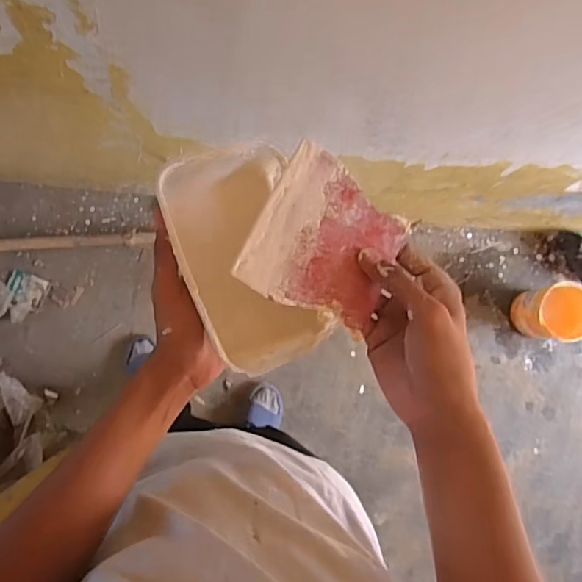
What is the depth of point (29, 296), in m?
1.525
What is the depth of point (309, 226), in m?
0.370
